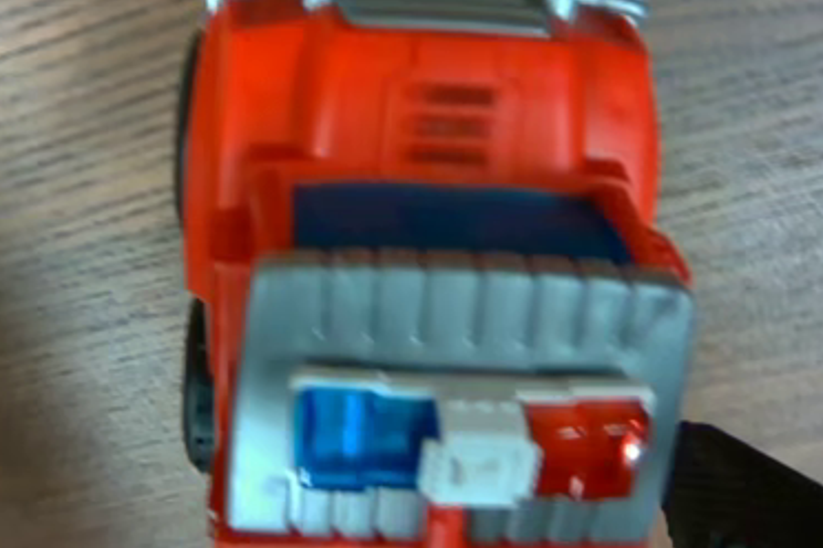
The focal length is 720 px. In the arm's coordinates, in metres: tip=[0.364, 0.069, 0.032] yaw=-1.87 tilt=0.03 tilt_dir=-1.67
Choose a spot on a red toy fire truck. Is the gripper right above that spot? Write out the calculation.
Red toy fire truck: at (441, 325)
Spot straight below the gripper: (307, 277)
Offset right in the picture ≈ 0.010 m
Offset up in the picture ≈ 0.036 m, after correcting for the viewing angle (in raw pixels, the point is below the landing spot)
Picture right, in the arm's axes = (cos(yaw), sin(yaw)) = (cos(-1.87), sin(-1.87)) = (-0.295, -0.956)
Picture up, in the arm's axes = (-sin(yaw), cos(yaw)) = (0.956, -0.295)
Move = offset right * picture right + offset up * picture up = 0.010 * (-0.295, -0.956) + 0.036 * (0.956, -0.295) = (0.031, -0.020) m
New position = tip + move = (0.364, 0.069) + (0.031, -0.020) = (0.395, 0.049) m
Distance to move = sqrt(0.031^2 + (-0.020)^2) = 0.037 m
Lined up (within 0.02 m)? 0.037 >= 0.02, so no
